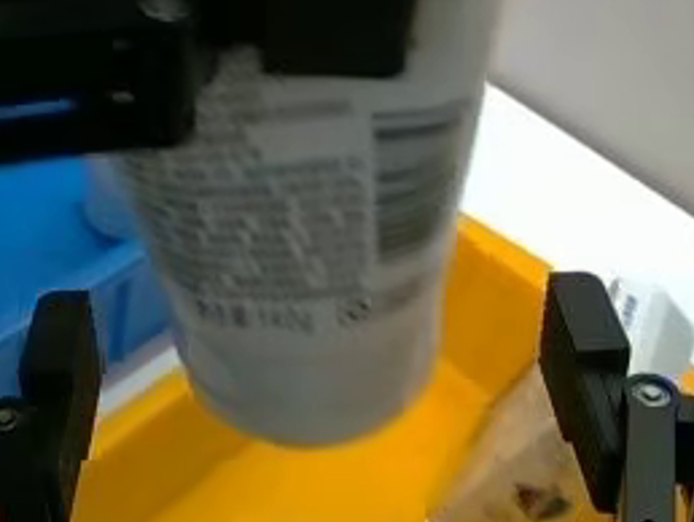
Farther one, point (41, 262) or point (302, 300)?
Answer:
point (41, 262)
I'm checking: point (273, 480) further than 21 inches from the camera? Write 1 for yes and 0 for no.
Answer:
0
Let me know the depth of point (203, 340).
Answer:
roughly 6.7 inches
